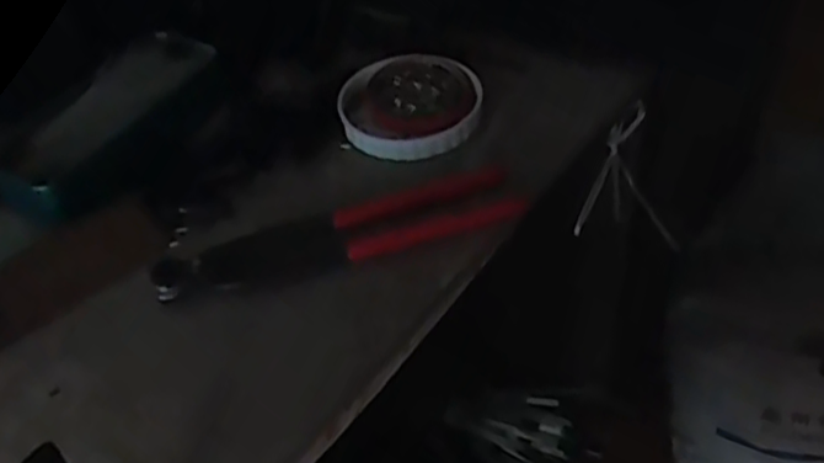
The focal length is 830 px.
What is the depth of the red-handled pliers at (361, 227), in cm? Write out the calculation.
Edge pixels: (158, 298), (523, 198)
Actual size parallel to the image plane: about 19.9 cm
Size in the image = sqrt((523 - 158)^2 + (298 - 198)^2) = 378 px
Distance from the camera = focal length * actual size / size in the image = 830 * 19.9 / 378 = 43.7 cm
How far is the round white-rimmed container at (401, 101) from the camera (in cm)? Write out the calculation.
Edge pixels: (337, 105), (482, 105)
Actual size parallel to the image plane: about 8.9 cm
Size in the image = 482 - 337 = 145 px
Distance from the camera = focal length * actual size / size in the image = 830 * 8.9 / 145 = 50.9 cm
